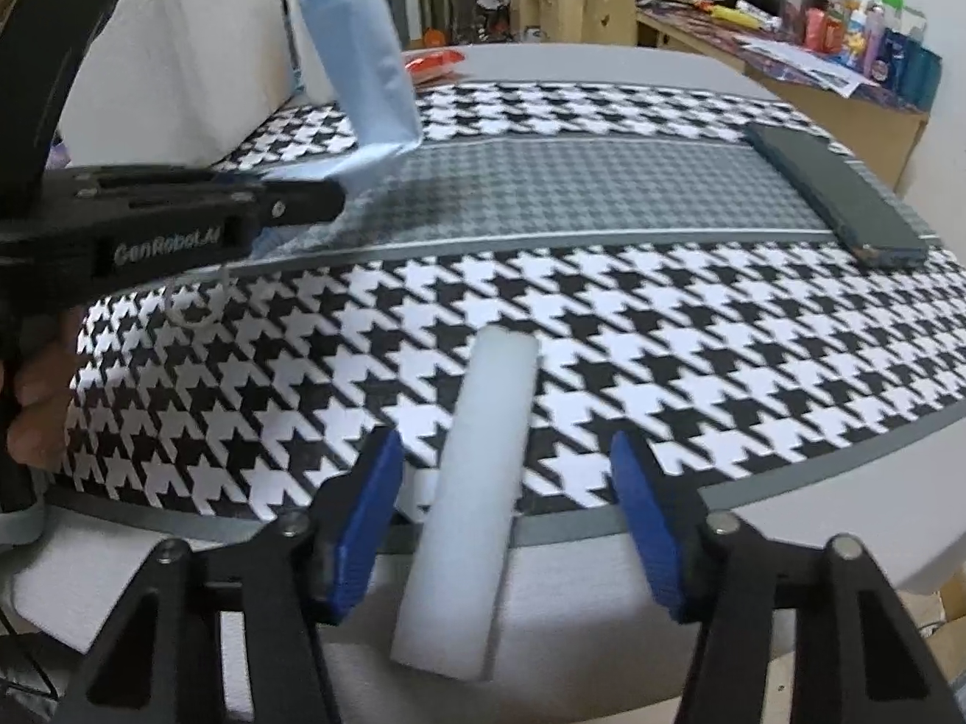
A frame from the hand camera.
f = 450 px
Question: How do the white foam stick and the dark phone compare, which is closer to the camera?
Answer: white foam stick

Question: Is the white foam stick's width under 10mm?
Answer: no

